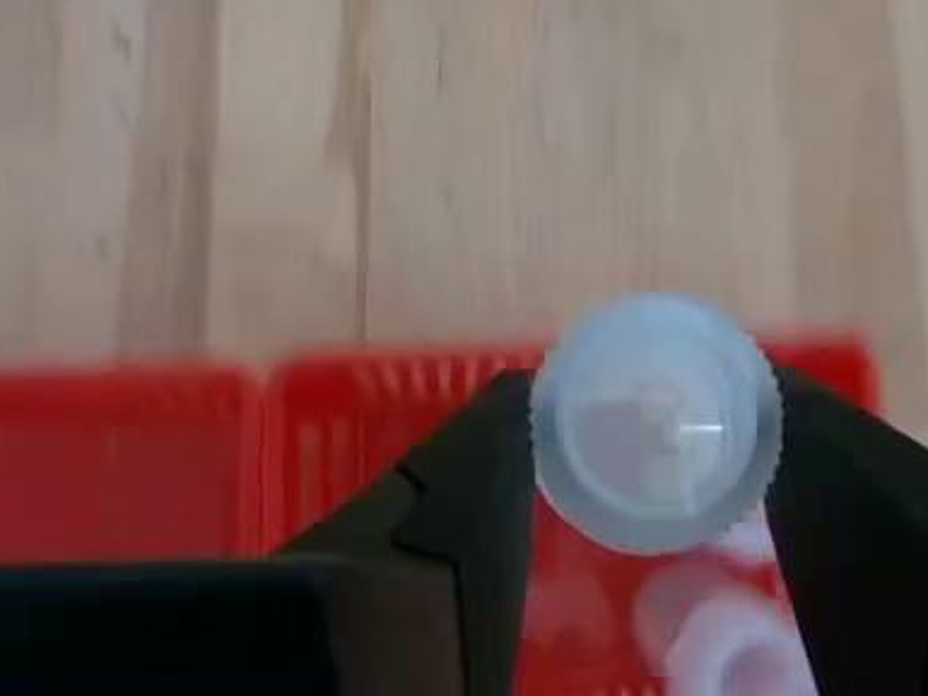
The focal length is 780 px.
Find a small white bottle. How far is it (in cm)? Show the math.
Location: (654, 422)
Edge pixels: (643, 295), (670, 552)
Span in the image = √((670 − 643)² + (552 − 295)²) = 258 px
True span ≈ 3.0 cm
Distance = focal length × true span ÷ span in the image = 780 × 3.0 ÷ 258 = 9.1 cm
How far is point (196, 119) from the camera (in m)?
0.24
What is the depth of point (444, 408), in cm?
23.9
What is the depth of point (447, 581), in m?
0.06
